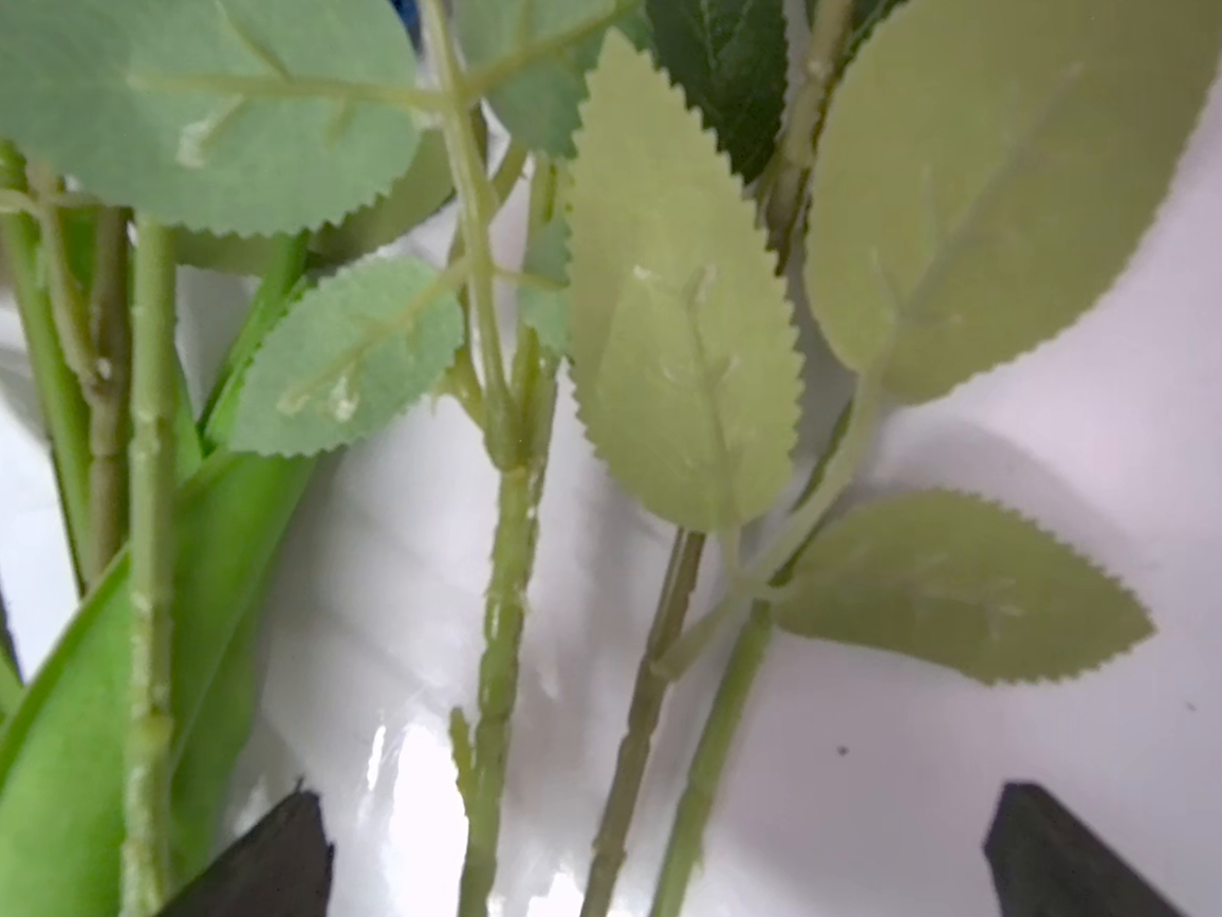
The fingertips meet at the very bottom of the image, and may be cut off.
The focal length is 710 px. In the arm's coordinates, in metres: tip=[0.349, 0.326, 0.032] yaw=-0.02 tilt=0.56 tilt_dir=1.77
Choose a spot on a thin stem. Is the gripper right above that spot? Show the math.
Thin stem: at (730, 698)
Going straight down, the gripper lands at: (673, 796)
Offset right in the image ≈ 0.009 m
Offset up in the image ≈ 0.015 m
Image right, in the arm's axes = (cos(yaw), sin(yaw)) = (cos(-0.02), sin(-0.02)) = (1.000, -0.020)
Image up, in the arm's axes = (-sin(yaw), cos(yaw)) = (0.020, 1.000)
Move = offset right × image right + offset up × image up = 0.009 × (1.000, -0.020) + 0.015 × (0.020, 1.000) = (0.009, 0.015) m
Target = tip + move = (0.349, 0.326) + (0.009, 0.015) = (0.358, 0.341) m
Distance to move = √(0.009² + 0.015²) = 0.017 m
Lined up (within 0.02 m)? 0.017 < 0.02, so yes
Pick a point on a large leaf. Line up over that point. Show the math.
Large leaf: at (174, 51)
Going straight down, the gripper lands at: (673, 796)
Offset right in the image ≈ -0.047 m
Offset up in the image ≈ 0.086 m
Image right, in the arm's axes = (cos(yaw), sin(yaw)) = (cos(-0.02), sin(-0.02)) = (1.000, -0.020)
Image up, in the arm's axes = (-sin(yaw), cos(yaw)) = (0.020, 1.000)
Move = offset right × image right + offset up × image up = -0.047 × (1.000, -0.020) + 0.086 × (0.020, 1.000) = (-0.045, 0.087) m
Target = tip + move = (0.349, 0.326) + (-0.045, 0.087) = (0.304, 0.413) m
Distance to move = √((-0.045)² + 0.087²) = 0.098 m
Lined up before the move (within 0.02 m)? 0.098 ≥ 0.02, so no
